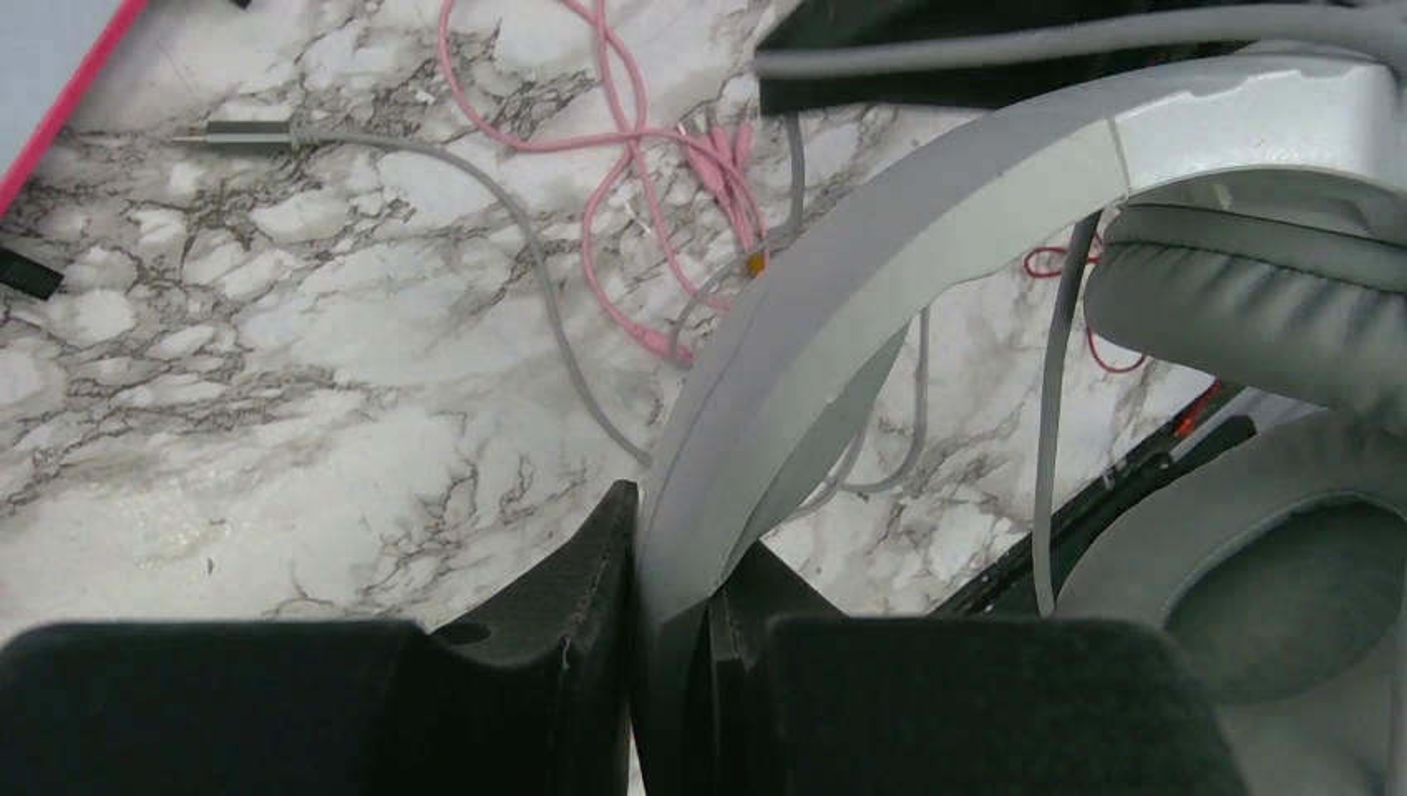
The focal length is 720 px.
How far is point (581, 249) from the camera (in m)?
0.383
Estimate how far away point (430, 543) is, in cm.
35.3
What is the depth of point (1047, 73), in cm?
17.5
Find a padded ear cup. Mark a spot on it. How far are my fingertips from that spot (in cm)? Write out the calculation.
Where the fingertips would meet: pixel (675, 497), depth ≈ 14.9 cm
Padded ear cup: pixel (1258, 299), depth ≈ 10.5 cm
Forward = object depth − fingertip depth = 10.5 − 14.9 = -4.4 cm
Right of the fingertips ≈ 8.8 cm
Down from the fingertips ≈ -3.5 cm
Distance = √(forward² + right² + down²) = √((-4.4)² + 8.8² + (-3.5)²) = 10.4 cm
